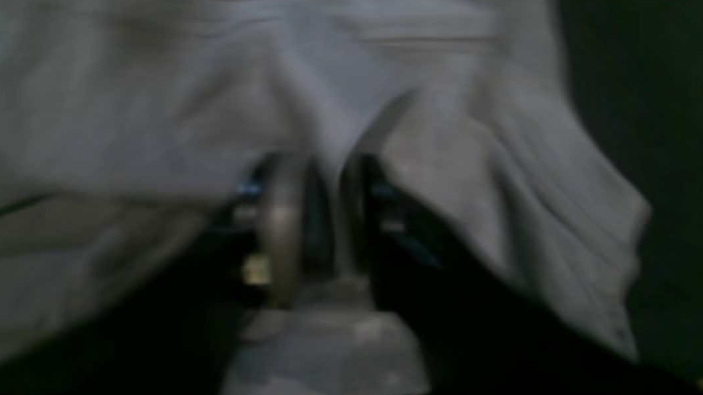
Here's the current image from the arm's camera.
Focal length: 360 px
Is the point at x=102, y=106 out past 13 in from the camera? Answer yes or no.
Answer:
No
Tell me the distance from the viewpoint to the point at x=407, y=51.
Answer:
The camera sees the point at x=407, y=51 at a depth of 5.4 in.
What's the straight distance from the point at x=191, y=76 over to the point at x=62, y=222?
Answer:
Straight-line distance, the point at x=191, y=76 to the point at x=62, y=222: 3.4 in.
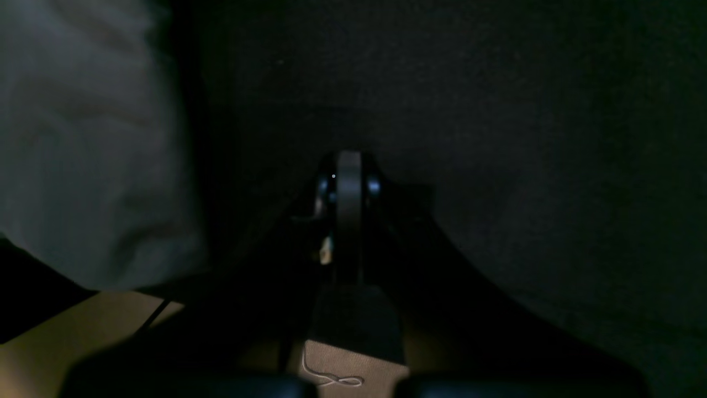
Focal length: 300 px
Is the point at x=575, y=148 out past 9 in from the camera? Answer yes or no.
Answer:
No
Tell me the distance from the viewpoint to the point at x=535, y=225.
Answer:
The camera sees the point at x=535, y=225 at a depth of 5.1 in.
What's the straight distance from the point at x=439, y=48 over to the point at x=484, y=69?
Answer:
Straight-line distance, the point at x=439, y=48 to the point at x=484, y=69: 0.7 in.
